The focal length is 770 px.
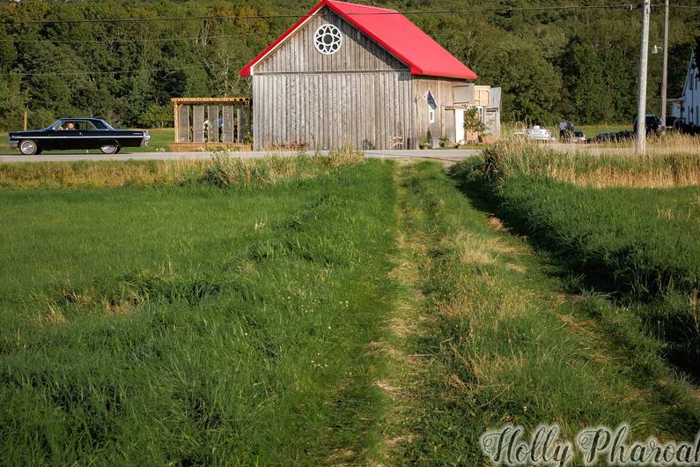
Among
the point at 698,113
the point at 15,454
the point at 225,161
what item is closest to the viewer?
the point at 15,454

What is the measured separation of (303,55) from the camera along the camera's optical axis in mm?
36885

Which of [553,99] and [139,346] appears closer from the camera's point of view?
[139,346]

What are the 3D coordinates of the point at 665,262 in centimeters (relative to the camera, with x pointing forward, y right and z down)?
(888, 359, 32)

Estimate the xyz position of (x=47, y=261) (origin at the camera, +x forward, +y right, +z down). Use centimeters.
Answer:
(1068, -425, 39)

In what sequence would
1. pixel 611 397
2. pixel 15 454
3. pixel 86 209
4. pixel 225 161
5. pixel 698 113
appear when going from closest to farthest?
pixel 15 454 < pixel 611 397 < pixel 86 209 < pixel 225 161 < pixel 698 113

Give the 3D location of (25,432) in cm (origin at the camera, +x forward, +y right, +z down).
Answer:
(448, -191, 117)

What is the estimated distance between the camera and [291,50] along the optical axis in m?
37.0

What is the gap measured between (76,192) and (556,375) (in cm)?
1693

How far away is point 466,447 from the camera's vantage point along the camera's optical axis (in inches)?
197

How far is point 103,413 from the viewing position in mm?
4818

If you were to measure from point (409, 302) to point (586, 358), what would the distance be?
232cm

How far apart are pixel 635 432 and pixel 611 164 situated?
47.0 ft

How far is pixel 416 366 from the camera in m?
6.56

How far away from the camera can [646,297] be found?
8.31 meters

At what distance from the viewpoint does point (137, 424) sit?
4651mm

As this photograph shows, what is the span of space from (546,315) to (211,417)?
160 inches

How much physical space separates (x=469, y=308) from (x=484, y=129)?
131 ft

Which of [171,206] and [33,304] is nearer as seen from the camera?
[33,304]

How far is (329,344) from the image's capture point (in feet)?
22.9

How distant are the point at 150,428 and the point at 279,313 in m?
2.75

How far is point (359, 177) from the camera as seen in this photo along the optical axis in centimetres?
1997

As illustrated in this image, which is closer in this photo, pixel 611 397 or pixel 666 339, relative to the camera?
pixel 611 397
